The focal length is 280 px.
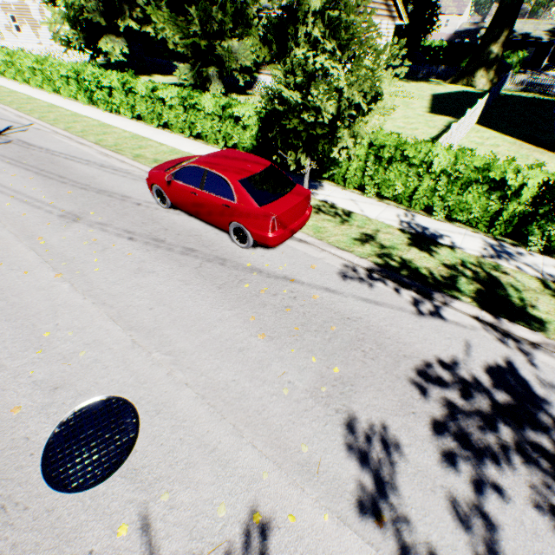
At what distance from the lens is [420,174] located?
308 inches

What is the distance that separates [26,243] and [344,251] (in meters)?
7.65

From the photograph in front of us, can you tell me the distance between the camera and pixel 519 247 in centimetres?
719

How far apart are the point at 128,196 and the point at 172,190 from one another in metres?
2.23

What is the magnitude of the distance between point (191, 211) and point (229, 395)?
5016 millimetres

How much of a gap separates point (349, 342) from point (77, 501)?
13.9ft

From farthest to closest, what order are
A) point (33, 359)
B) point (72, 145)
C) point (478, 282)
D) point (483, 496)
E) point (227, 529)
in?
point (72, 145) → point (478, 282) → point (33, 359) → point (483, 496) → point (227, 529)

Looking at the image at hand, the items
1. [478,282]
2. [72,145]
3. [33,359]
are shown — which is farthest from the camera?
[72,145]

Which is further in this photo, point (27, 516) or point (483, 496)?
point (483, 496)

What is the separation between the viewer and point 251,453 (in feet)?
11.8

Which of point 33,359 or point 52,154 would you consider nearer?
point 33,359

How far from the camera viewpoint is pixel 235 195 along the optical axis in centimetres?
620

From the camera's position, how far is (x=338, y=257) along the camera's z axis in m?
6.75

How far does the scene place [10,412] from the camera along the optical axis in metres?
3.87

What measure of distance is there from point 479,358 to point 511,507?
214cm

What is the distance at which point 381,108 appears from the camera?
5.72 metres

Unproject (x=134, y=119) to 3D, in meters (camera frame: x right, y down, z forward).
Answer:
(-7.41, -8.22, 14.41)

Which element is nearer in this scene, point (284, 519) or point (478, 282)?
point (284, 519)

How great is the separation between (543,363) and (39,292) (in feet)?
30.9

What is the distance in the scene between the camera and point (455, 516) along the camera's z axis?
127 inches

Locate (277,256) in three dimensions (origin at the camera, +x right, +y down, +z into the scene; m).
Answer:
(-0.01, -0.51, 6.70)

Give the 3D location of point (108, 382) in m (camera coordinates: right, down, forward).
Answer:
(-2.57, 1.61, 4.23)

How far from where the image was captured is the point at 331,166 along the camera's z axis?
9.24 metres
